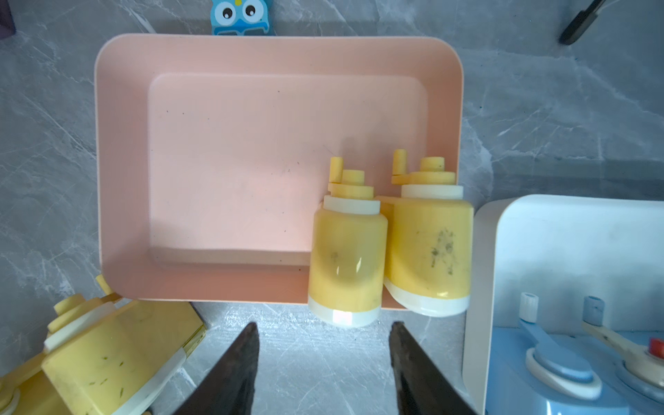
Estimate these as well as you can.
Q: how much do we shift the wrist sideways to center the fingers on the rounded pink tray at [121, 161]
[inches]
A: left 6.7 inches
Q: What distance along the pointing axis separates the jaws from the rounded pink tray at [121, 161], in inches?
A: ~4.8 inches
